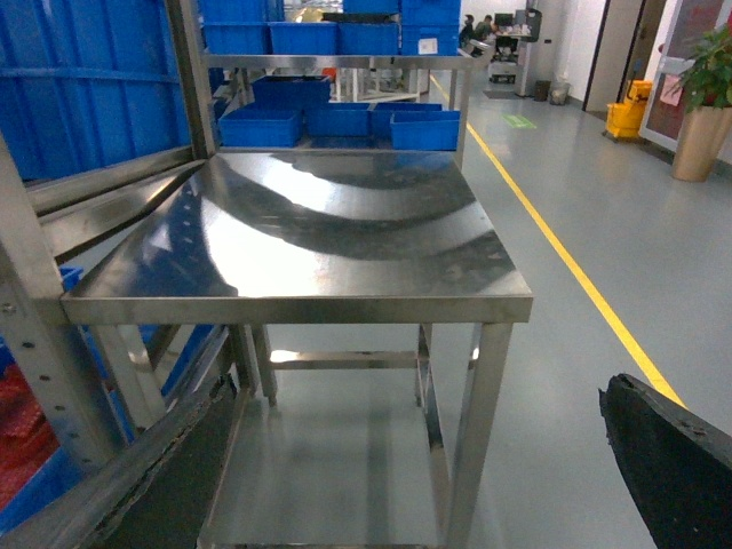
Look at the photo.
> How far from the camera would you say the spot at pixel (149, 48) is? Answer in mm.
around 900 mm
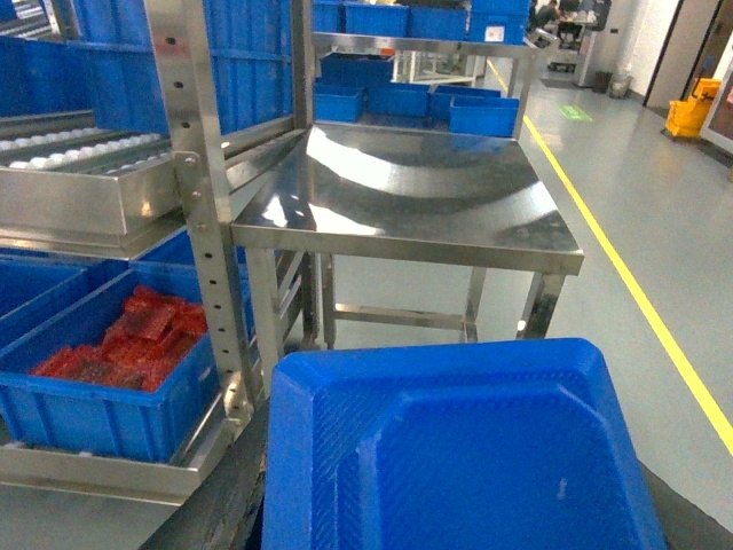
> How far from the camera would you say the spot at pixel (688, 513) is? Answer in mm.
around 68 mm
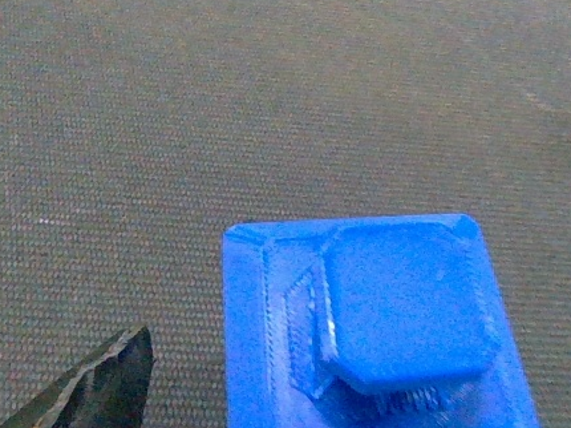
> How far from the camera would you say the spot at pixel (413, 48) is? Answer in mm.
around 236 mm
